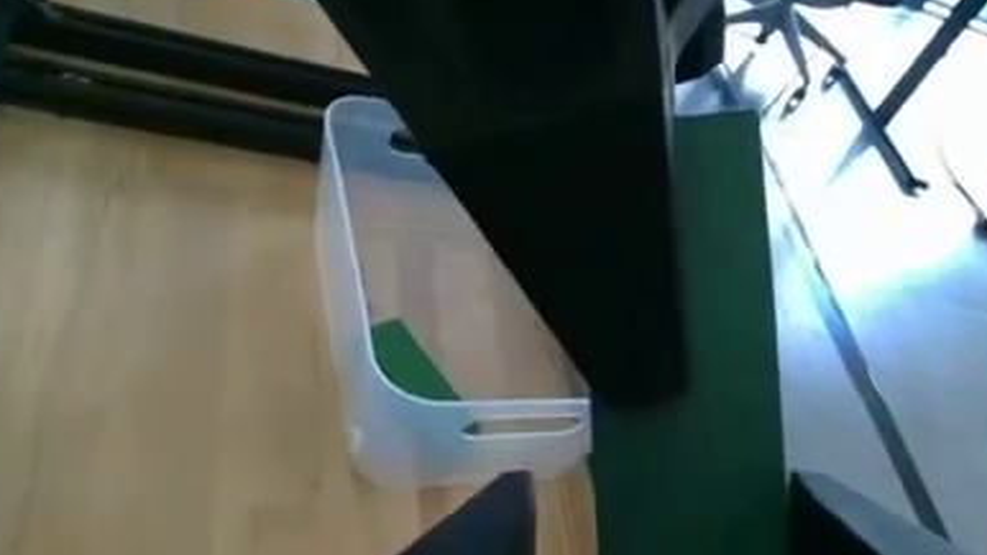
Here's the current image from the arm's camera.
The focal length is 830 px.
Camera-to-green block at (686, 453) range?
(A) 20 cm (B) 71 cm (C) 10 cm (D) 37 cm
C
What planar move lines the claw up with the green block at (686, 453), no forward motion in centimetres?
0 cm right, 1 cm up.
